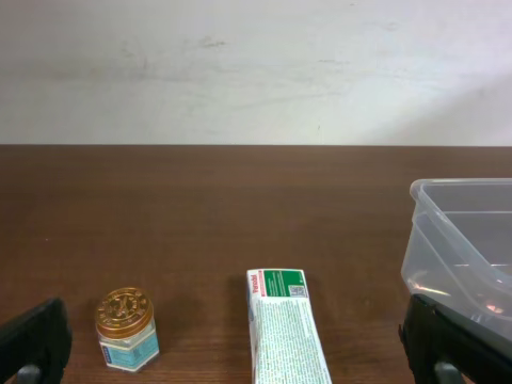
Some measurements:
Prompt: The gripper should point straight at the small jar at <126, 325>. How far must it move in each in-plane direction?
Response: Move the gripper 0.076 metres left and 0.113 metres down.

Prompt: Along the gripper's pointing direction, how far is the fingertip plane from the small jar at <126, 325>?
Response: 0.100 metres in the pointing direction.

